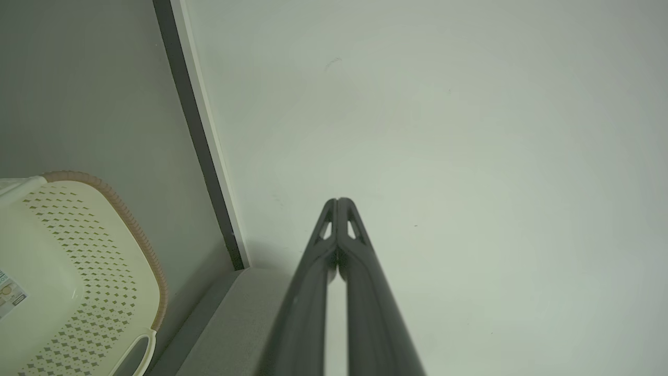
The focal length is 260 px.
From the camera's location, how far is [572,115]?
29.0 centimetres

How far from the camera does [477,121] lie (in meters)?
0.298

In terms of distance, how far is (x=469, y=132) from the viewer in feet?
1.004

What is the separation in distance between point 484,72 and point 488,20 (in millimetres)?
54

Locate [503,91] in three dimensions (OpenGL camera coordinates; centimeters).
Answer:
(20.1, 10.5, -29.5)

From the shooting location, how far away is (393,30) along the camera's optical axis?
0.295 meters

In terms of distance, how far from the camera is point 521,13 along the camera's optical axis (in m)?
0.261

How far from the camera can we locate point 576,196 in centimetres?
33.5

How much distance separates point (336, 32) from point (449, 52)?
0.138 m

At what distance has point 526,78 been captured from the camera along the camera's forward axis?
0.284 metres

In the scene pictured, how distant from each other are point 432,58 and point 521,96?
0.114m

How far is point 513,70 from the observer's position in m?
0.284

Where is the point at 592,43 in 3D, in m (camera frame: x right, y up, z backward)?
(0.282, 0.149, -0.259)

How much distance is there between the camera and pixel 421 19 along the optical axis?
0.284m

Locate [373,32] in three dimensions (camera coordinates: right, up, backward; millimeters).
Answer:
(49, 178, -302)
